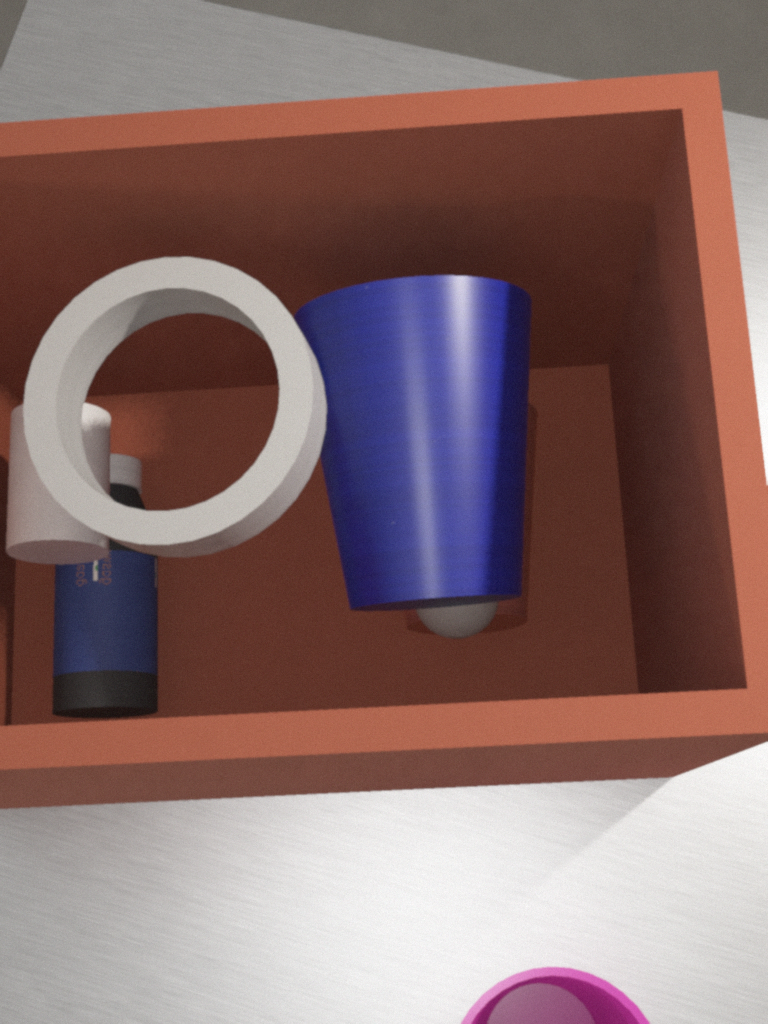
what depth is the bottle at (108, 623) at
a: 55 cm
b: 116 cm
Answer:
a
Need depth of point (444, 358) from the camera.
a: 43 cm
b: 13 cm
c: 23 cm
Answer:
a
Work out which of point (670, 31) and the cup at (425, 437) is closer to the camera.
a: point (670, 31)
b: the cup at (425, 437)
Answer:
b
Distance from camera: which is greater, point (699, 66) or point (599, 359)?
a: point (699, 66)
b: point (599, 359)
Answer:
a
